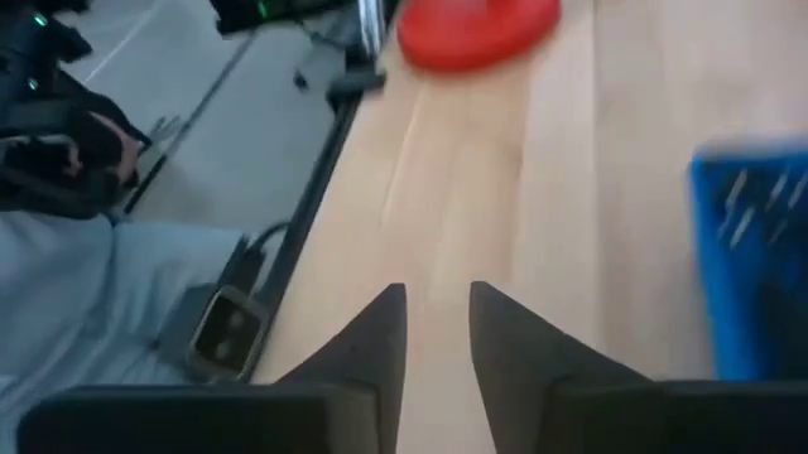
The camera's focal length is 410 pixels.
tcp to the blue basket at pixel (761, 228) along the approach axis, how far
6.1 cm
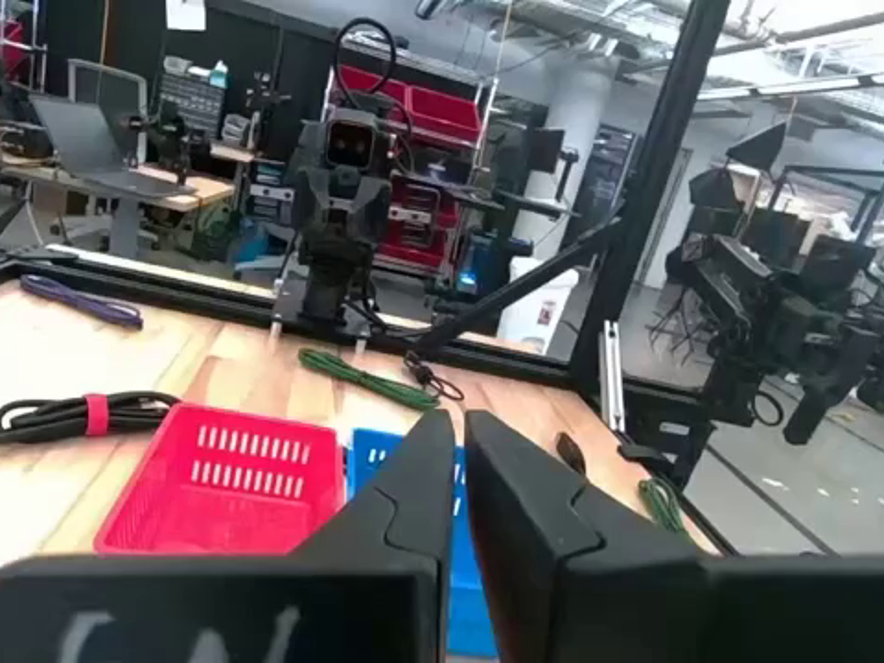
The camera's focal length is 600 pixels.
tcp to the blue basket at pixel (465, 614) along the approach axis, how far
14.5 cm
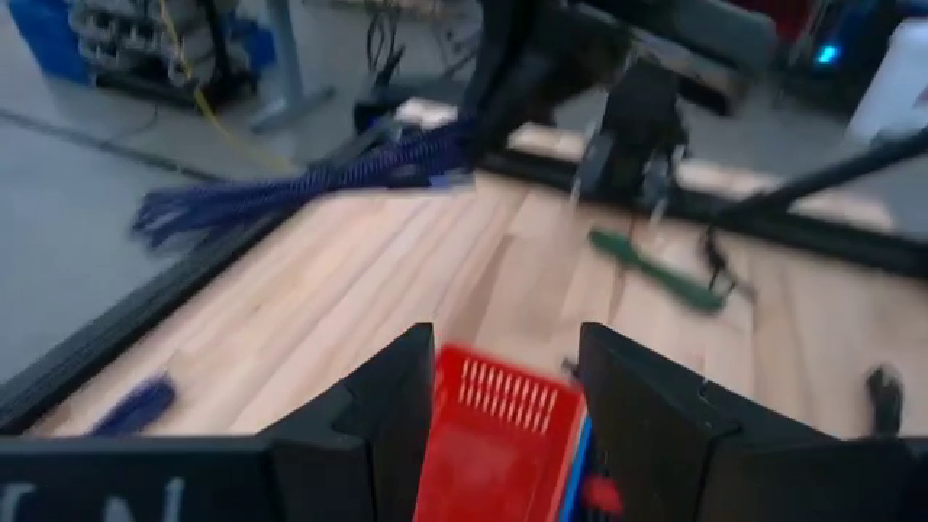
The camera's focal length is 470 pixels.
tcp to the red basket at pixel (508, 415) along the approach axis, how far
21.5 cm
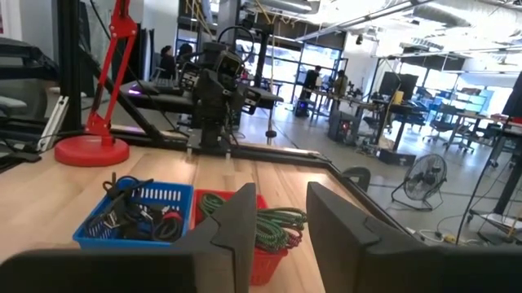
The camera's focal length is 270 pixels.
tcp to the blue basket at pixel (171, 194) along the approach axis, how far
27.2 cm
